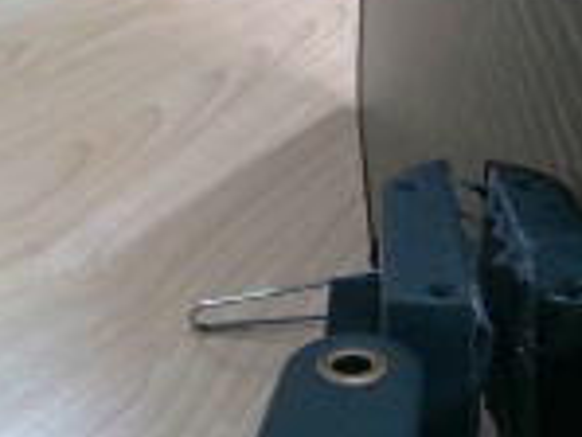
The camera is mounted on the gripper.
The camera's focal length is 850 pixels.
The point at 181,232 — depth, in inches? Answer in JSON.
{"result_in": 13.6}

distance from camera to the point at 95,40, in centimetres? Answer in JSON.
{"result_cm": 41.3}

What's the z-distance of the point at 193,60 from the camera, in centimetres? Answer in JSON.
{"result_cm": 42.5}

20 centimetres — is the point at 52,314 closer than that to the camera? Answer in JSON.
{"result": false}

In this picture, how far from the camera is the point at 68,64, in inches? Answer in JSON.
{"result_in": 15.6}

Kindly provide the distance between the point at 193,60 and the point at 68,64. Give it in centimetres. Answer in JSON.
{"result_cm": 6.1}

